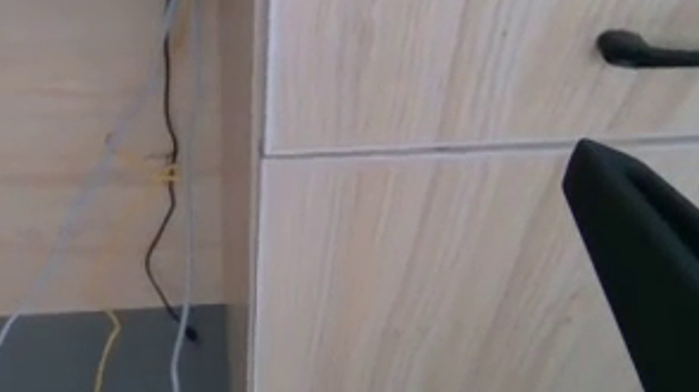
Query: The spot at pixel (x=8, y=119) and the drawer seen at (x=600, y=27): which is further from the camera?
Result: The spot at pixel (x=8, y=119) sits farther back.
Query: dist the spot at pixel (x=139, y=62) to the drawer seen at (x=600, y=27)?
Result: roughly 64.1 centimeters
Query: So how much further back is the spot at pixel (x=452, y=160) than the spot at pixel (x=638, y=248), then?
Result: The spot at pixel (x=452, y=160) sits 34.3 centimeters further back.
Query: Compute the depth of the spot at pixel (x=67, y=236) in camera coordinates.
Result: Depth: 112.8 centimeters.
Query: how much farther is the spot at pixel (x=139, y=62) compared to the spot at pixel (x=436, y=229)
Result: It's 42.3 centimeters farther away.
